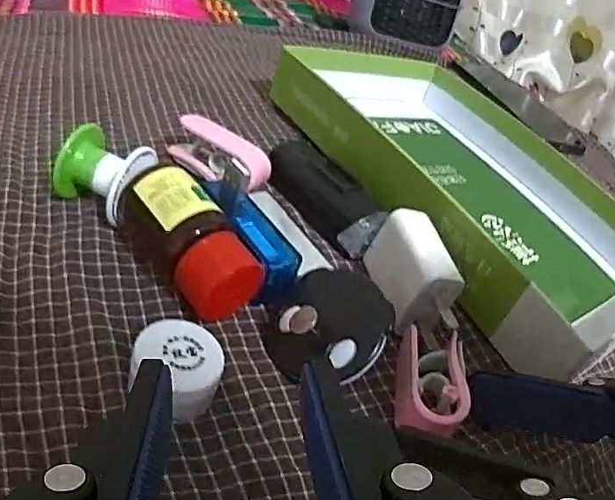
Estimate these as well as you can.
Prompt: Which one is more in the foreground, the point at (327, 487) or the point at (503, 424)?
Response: The point at (327, 487).

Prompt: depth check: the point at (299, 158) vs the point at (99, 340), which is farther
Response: The point at (299, 158).

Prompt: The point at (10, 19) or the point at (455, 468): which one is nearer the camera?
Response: The point at (455, 468).

